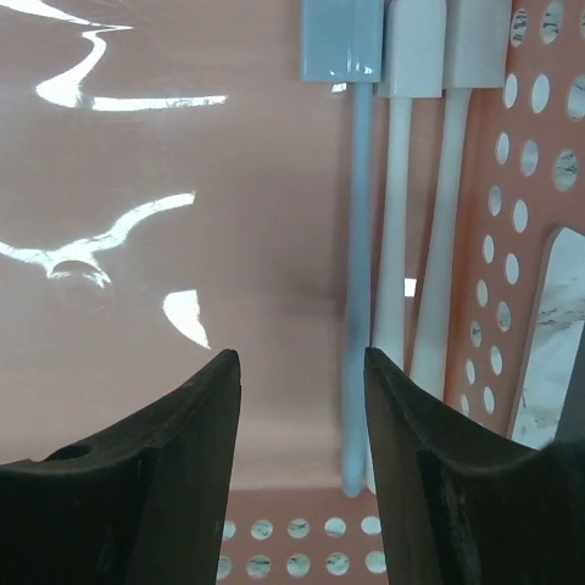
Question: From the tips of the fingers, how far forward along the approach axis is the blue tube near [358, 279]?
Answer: approximately 3.0 cm

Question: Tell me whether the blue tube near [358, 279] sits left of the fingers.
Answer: no

